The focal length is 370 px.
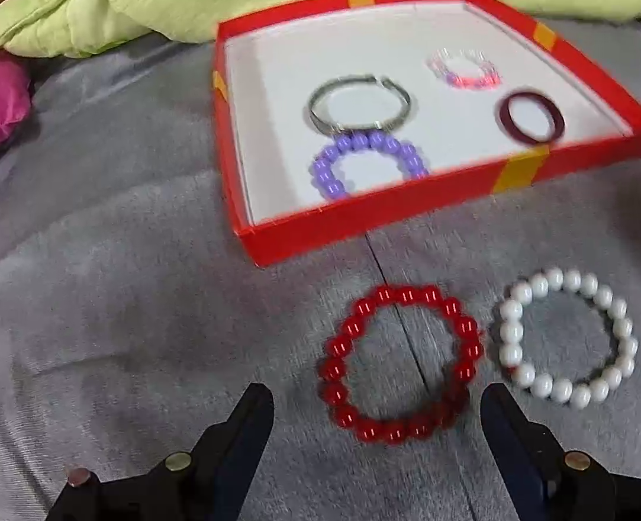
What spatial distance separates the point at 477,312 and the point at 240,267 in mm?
109

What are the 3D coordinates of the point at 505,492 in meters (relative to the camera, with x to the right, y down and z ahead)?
(0.067, 0.086, 0.102)

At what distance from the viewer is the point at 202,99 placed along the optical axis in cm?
26.0

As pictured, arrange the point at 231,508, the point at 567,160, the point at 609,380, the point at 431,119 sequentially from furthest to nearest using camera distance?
the point at 431,119 → the point at 567,160 → the point at 609,380 → the point at 231,508

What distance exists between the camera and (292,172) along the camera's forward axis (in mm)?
194

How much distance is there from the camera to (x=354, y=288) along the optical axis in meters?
0.155

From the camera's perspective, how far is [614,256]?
0.459 feet

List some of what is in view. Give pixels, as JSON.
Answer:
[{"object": "white bead bracelet", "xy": [511, 312]}, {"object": "pink-and-clear bracelet", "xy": [464, 81]}, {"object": "maroon ring", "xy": [505, 117]}, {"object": "red bead bracelet", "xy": [467, 330]}, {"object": "purple bead bracelet", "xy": [328, 167]}, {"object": "silver bangle", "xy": [323, 123]}]

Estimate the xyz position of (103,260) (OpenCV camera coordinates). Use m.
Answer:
(-0.130, -0.003, 0.189)

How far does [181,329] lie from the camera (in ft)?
0.516

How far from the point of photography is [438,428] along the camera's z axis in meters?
0.120

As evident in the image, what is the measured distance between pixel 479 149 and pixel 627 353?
13.2cm

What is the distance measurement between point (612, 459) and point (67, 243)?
0.325 meters

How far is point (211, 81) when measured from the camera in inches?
10.85

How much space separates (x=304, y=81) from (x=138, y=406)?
0.227m

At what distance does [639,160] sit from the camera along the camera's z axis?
0.557 feet

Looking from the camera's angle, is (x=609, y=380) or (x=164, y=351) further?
(x=164, y=351)

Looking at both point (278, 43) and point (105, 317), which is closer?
point (105, 317)
